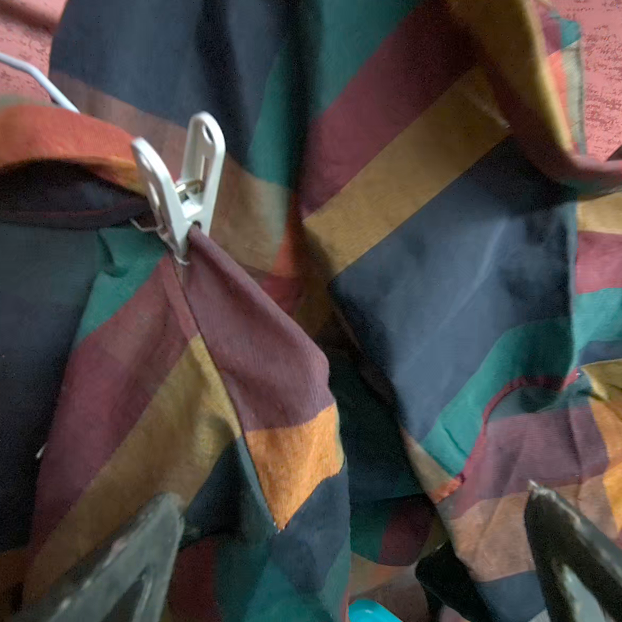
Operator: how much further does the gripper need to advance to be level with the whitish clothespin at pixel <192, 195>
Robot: Around 6.6 cm.
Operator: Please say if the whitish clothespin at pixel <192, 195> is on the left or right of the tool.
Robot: Left.
